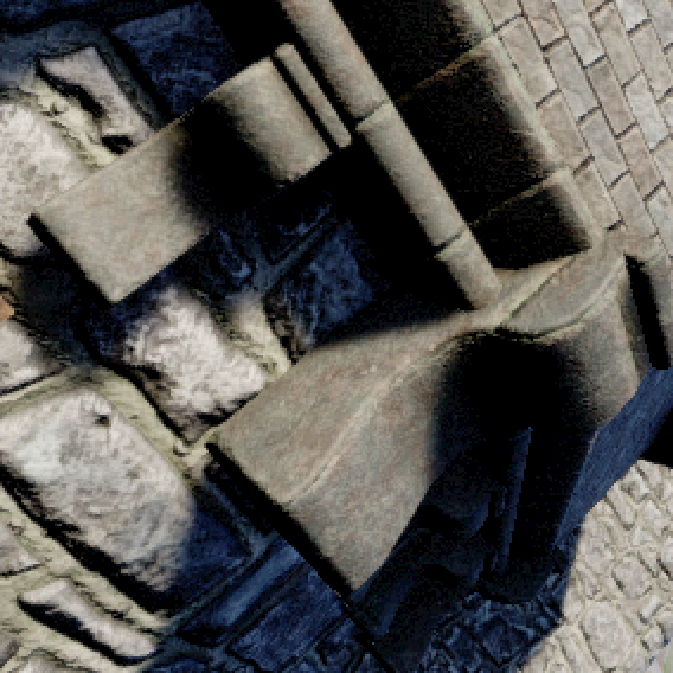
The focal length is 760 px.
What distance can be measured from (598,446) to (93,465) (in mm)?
2492

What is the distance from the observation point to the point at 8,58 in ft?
7.59

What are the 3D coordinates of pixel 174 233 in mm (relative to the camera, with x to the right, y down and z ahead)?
(-460, -300, 2357)

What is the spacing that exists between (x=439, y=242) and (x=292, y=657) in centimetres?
271

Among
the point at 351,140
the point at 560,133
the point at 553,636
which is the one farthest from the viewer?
the point at 553,636

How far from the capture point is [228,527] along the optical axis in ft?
8.97

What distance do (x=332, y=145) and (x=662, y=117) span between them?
1.26 metres

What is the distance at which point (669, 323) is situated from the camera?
2393mm

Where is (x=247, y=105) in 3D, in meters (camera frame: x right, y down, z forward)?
(-0.23, -0.63, 2.17)

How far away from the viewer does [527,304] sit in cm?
233

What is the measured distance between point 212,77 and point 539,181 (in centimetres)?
108

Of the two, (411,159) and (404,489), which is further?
(404,489)

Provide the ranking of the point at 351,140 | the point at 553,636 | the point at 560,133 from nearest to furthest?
the point at 351,140
the point at 560,133
the point at 553,636

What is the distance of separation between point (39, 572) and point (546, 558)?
3697 mm

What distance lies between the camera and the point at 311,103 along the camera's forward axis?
222 cm

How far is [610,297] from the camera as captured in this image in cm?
225

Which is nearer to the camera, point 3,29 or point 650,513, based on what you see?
point 3,29

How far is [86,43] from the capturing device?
7.81ft

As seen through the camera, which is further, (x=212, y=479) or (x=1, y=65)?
(x=212, y=479)

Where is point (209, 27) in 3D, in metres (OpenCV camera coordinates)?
(-0.37, -0.96, 2.49)

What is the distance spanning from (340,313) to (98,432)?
866 millimetres

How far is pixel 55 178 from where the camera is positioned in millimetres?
2370

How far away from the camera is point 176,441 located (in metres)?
2.53
